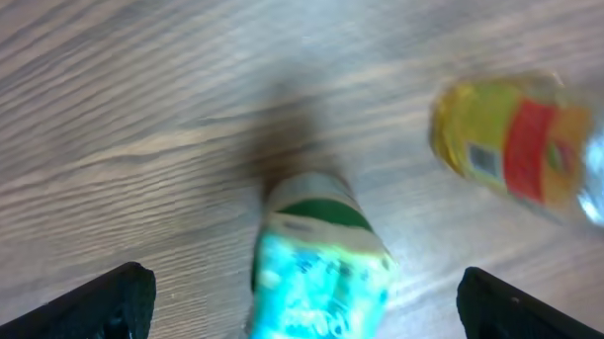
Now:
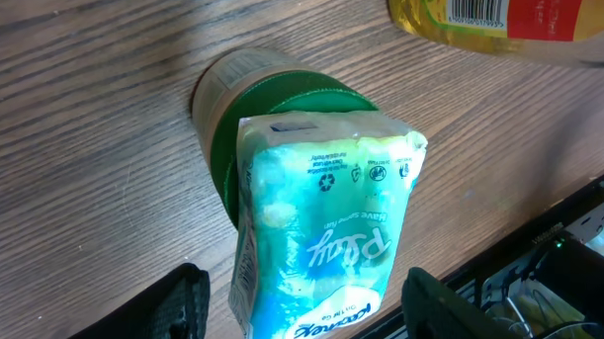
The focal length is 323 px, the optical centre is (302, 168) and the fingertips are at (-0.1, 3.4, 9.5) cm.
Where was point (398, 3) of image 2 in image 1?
[438, 143]
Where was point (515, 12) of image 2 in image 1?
[507, 174]
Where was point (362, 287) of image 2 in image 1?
out of view
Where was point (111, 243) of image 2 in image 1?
[193, 298]
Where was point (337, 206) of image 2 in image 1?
[312, 286]
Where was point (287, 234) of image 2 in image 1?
[274, 295]
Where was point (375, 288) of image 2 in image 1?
out of view
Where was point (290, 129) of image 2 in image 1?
[295, 227]
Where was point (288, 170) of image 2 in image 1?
[279, 251]
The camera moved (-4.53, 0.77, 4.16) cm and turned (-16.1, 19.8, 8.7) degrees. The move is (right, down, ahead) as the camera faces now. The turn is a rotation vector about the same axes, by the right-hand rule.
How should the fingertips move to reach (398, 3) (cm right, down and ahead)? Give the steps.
In image 1: (438, 143)
Lens distortion: small
Corrected for the turn = (438, 143) rotated by (16.1, -19.8, -8.7) degrees = (312, 40)
Disparity in x = 312 − 398 = -86 px
Pixels from centre = 312 − 302 = 10 px
Depth = (focal length × move right − pixels from centre × move ahead) ÷ disparity = (323 × (-4.53) − 10 × 4.16) ÷ (-86) = (-1463.19 − 41.6) ÷ (-86) = -1504.79 ÷ (-86) = 17.5 cm
Right of the camera = (x − centre x) × depth ÷ focal length = (398 − 302) × 17.5 ÷ 323 = 5.2 cm
Down from the camera = (y − centre y) × depth ÷ focal length = (3 − 168) × 17.5 ÷ 323 = -8.9 cm
From the fingertips = (right, down, depth) − fingertips = (5.2, -8.9, 17.5) − (-0.1, 3.4, 9.5) = (5.3, -12.3, 8.0) cm
Between the fingers? no
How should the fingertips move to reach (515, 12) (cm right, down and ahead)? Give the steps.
In image 1: (507, 174)
Lens distortion: small
Corrected for the turn = (507, 174) rotated by (16.1, -19.8, -8.7) degrees = (372, 66)
Disparity in x = 372 − 515 = -143 px
Pixels from centre = 372 − 302 = 70 px
Depth = (focal length × move right − pixels from centre × move ahead) ÷ disparity = (323 × (-4.53) − 70 × 4.16) ÷ (-143) = (-1463.19 − 291.2) ÷ (-143) = -1754.39 ÷ (-143) = 12.3 cm
Right of the camera ≈ 8.3 cm
Down from the camera ≈ -6.0 cm
From the fingertips = (right, down, depth) − fingertips = (8.3, -6.0, 12.3) − (-0.1, 3.4, 9.5) = (8.4, -9.4, 2.8) cm
Between the fingers? no
